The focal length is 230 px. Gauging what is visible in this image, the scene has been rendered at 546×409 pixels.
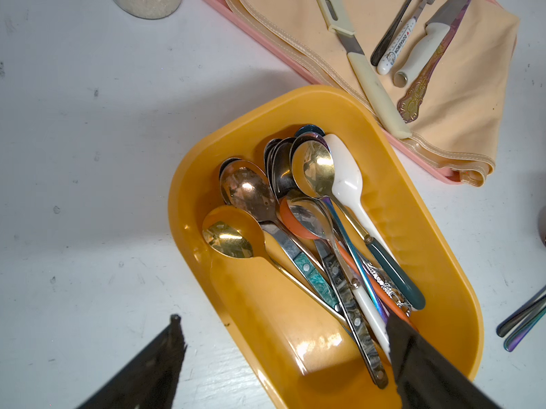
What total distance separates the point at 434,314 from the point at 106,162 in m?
0.315

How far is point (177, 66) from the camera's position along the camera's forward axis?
21.5cm

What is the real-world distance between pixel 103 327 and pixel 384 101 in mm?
316

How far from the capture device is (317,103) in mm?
177

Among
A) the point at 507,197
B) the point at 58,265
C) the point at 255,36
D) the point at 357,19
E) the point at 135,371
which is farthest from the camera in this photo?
the point at 507,197

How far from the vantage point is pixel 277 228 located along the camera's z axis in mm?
206

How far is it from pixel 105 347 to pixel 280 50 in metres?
0.284

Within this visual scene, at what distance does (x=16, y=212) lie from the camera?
180 mm

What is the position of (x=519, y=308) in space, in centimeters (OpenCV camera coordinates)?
(30.8, 12.2, 27.0)

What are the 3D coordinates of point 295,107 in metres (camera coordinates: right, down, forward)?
(0.018, -0.069, 0.173)

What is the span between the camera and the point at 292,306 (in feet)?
0.690

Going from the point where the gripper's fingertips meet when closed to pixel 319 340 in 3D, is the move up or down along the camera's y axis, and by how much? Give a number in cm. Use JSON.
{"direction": "down", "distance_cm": 6.9}

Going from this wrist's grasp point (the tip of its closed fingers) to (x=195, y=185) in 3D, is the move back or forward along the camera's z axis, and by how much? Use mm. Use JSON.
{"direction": "forward", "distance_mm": 64}

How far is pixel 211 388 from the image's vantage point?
0.194 meters

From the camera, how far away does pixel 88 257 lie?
18.6cm

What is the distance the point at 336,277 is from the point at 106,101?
241 mm

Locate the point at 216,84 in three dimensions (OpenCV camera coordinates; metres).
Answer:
(-0.053, -0.108, 0.220)

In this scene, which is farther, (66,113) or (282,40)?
(282,40)

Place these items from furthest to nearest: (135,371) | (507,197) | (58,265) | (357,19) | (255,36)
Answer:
(507,197) > (357,19) > (255,36) > (58,265) > (135,371)

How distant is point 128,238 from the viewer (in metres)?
0.193

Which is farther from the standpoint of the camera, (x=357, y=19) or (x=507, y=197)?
(x=507, y=197)

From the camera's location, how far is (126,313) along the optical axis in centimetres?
18.7

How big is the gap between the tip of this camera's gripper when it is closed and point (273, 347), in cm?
12.3

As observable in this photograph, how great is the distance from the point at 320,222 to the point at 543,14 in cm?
52.5

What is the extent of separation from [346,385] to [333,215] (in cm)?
14.6

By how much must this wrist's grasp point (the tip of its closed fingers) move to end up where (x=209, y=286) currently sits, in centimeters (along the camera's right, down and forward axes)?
(-4.3, -0.3, 4.4)

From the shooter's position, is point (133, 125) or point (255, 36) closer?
point (133, 125)
